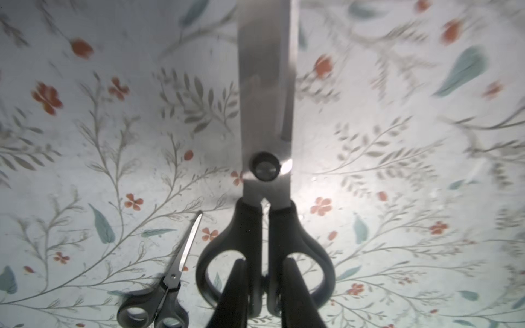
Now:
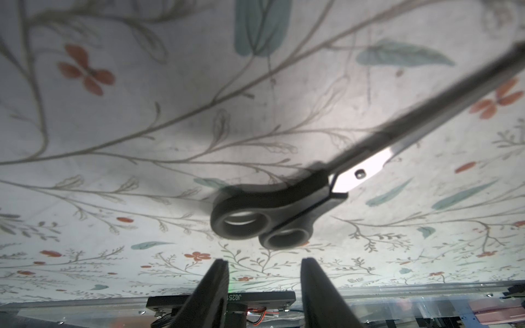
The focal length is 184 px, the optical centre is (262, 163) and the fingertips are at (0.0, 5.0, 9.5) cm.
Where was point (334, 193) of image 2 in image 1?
[170, 289]
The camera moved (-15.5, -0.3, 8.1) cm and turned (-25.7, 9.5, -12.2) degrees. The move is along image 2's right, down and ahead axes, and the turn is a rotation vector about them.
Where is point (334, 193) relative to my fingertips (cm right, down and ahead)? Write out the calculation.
In image 1: (170, 289)
Lens distortion: small
Without the rotation = (170, 289) rotated by (25.7, -9.5, 12.2) degrees = (131, 176)
Parallax in x = 131 - 334 = -203 px
Pixels from centre = 131 - 262 = -131 px
Depth = (focal length * move right - pixels from centre * move ahead) / parallax = (184 * (-15.5) - (-131) * 8.1) / (-203) = (-2852 - (-1061.1)) / (-203) = -1790.9 / (-203) = 8.8 cm
Right of the camera = (x - centre x) * depth / focal length = (334 - 262) * 8.8 / 184 = 3.4 cm
Down from the camera = (y - centre y) * depth / focal length = (193 - 163) * 8.8 / 184 = 1.4 cm
Offset = (right, down, depth) - fingertips = (3.4, 1.4, 8.8) - (0.0, 5.0, 9.5) = (3.4, -3.6, -0.7) cm
If I closed now, would that point be between the fingertips? no
